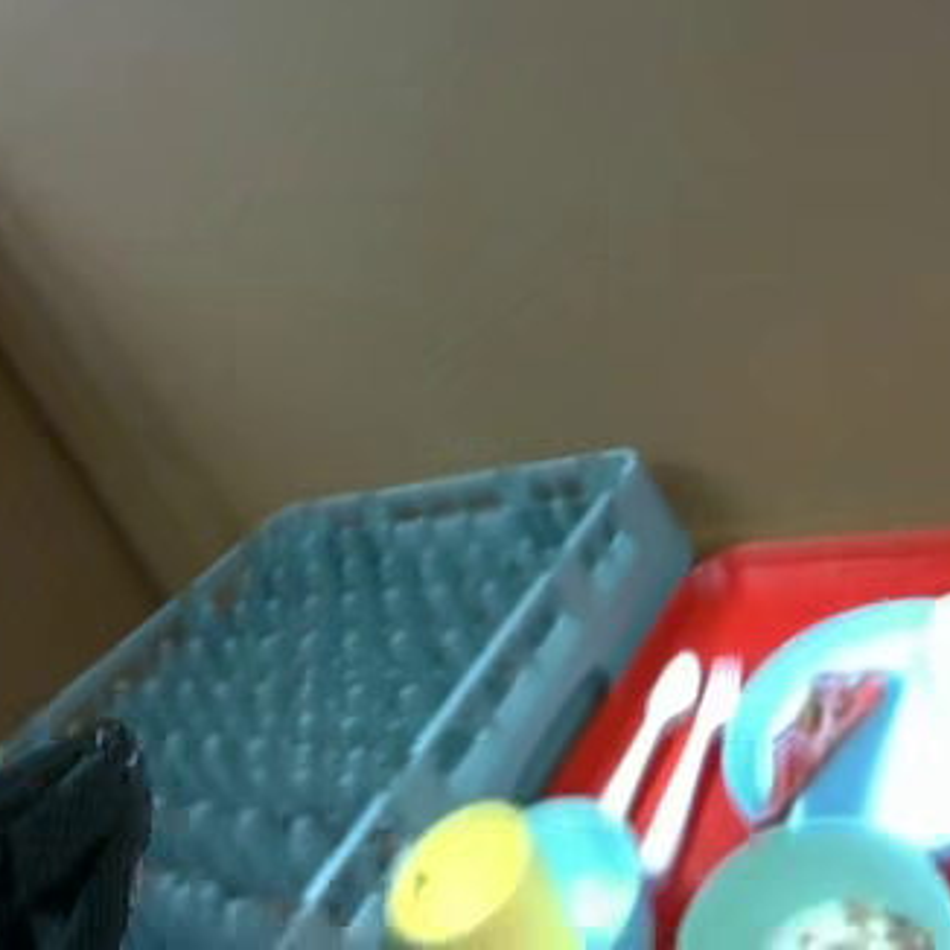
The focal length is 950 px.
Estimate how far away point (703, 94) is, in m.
0.615
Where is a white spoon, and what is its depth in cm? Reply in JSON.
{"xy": [677, 686], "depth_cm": 62.5}
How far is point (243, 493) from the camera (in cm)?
108.2
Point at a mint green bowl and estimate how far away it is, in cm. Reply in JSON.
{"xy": [826, 861], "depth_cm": 43.7}
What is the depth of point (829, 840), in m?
0.435
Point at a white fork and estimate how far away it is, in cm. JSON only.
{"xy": [662, 837], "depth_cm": 52.2}
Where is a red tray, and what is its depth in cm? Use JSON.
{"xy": [767, 587], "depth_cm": 69.1}
